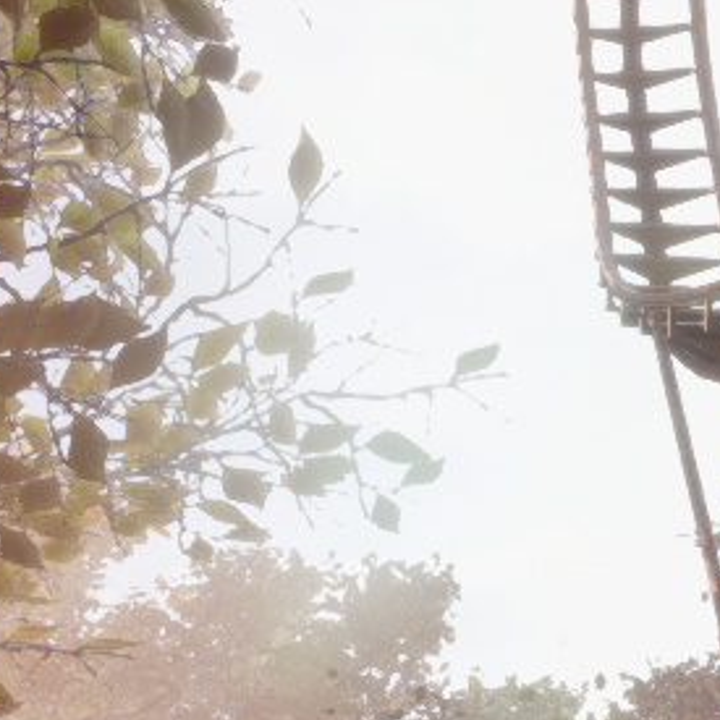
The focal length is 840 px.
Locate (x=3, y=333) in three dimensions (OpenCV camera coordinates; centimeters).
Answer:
(-262, -13, 703)

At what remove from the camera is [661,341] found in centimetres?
955

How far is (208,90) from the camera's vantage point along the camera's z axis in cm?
631

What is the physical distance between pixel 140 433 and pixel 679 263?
342 inches

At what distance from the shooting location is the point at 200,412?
29.4 feet

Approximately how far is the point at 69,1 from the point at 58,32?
44 centimetres

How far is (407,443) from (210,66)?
20.6 ft

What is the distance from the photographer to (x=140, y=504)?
36.4 ft

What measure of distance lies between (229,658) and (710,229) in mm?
67529

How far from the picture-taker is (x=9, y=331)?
23.0 ft

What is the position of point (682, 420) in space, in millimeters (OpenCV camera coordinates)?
(3662, 701, 8955)

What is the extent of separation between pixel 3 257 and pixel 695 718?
61.1m

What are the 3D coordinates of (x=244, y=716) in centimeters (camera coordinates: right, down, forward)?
(-853, 2801, 6490)

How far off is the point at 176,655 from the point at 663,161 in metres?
51.7

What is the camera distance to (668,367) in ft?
30.6

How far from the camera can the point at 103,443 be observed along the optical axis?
6401 mm

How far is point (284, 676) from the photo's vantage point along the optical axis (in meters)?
60.1

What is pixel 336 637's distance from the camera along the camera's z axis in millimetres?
56093

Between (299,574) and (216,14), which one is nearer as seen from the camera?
(216,14)
